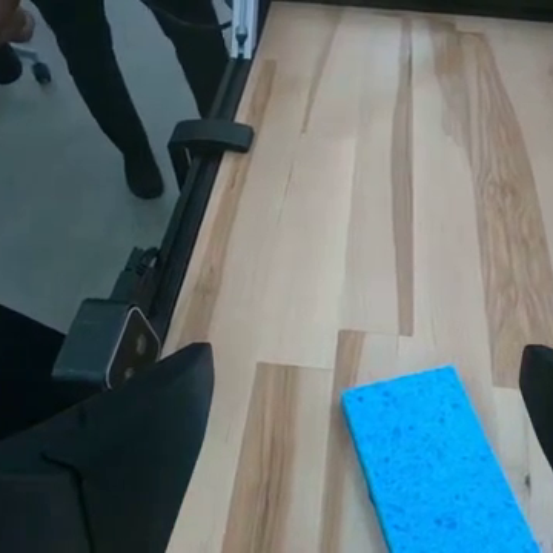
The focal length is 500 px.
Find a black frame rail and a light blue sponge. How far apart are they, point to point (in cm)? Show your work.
Black frame rail: pixel (162, 252), depth ≈ 33.1 cm
Light blue sponge: pixel (435, 460), depth ≈ 24.6 cm
Gap in the image plane ≈ 19.4 cm
Depth gap = 33.1 − 24.6 = 8.5 cm
Distance = √(gap in the image plane² + depth gap²) = √(19.4² + 8.5²) = 21.2 cm
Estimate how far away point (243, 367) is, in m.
0.286
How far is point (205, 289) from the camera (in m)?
0.316
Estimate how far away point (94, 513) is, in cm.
6.3
